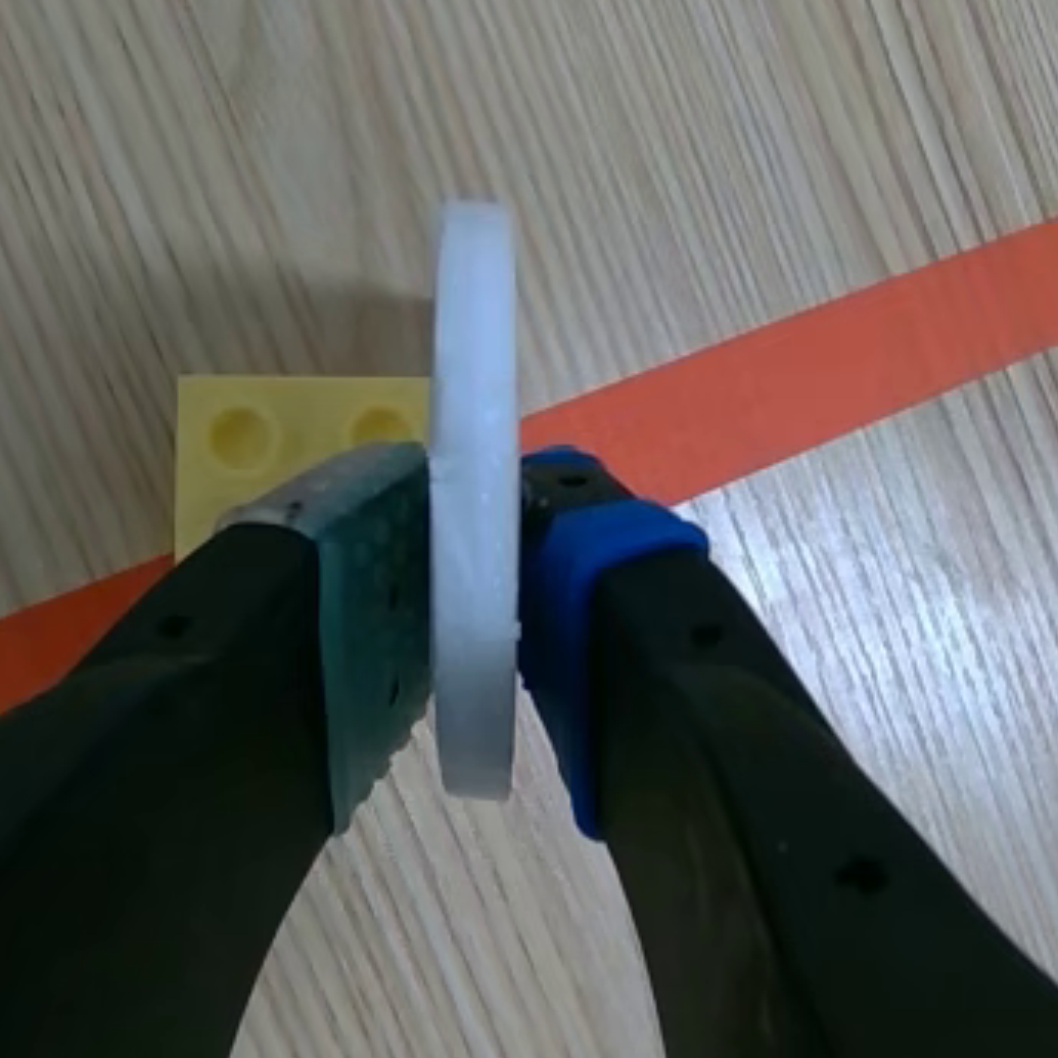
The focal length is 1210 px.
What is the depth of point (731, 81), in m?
0.192
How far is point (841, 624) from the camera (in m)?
0.193
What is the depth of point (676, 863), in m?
0.082
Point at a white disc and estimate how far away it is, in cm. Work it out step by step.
Pixel: (476, 473)
Edge pixels: (473, 200), (473, 795)
Apparent size = 795 - 200 = 595 px
True size ~ 4.8 cm
Depth = focal length * true size / apparent size = 1210 * 4.8 / 595 = 9.8 cm
